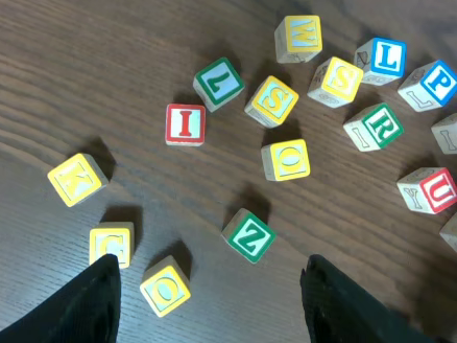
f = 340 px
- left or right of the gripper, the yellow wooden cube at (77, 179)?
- left
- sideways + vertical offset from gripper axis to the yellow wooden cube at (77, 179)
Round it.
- left: 10 cm and down: 6 cm
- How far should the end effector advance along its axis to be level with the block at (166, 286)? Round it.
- 12 cm
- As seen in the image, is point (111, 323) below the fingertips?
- yes
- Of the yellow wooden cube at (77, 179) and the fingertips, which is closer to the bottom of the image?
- the fingertips
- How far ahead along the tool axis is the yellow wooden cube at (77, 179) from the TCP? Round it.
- 15 cm
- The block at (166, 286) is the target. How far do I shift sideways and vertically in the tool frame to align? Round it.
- left: 3 cm and down: 13 cm
